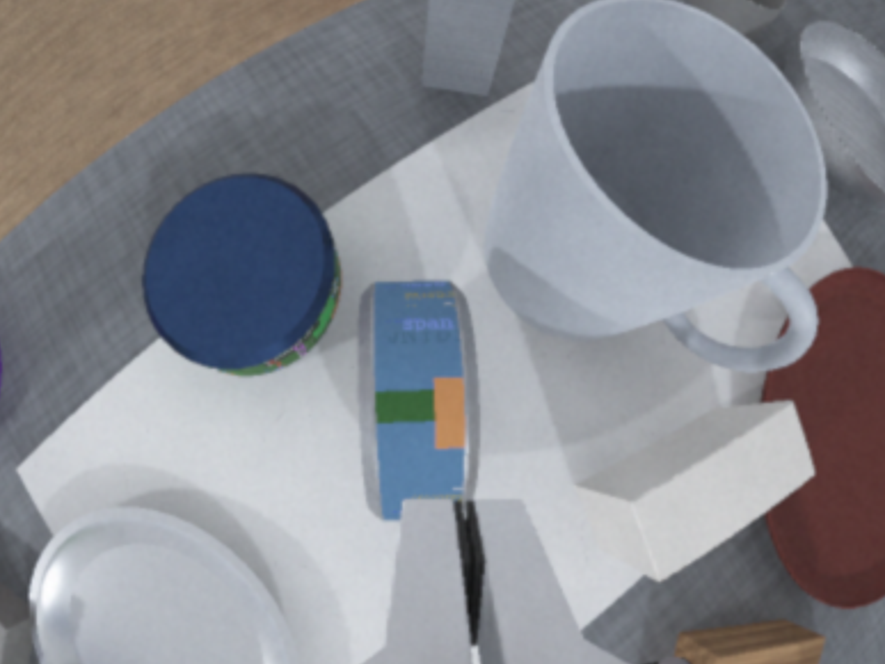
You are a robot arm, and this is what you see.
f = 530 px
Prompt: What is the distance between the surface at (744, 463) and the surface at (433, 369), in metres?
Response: 0.127

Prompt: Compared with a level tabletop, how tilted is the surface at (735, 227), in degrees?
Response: 89

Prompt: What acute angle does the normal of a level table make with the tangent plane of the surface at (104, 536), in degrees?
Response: 56

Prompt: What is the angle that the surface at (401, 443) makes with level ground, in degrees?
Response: 19

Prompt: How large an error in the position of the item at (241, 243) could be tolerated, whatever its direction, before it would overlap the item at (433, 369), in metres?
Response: 0.015

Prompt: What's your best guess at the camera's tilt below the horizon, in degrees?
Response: 78

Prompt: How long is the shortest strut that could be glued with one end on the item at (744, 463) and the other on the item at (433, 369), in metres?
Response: 0.055

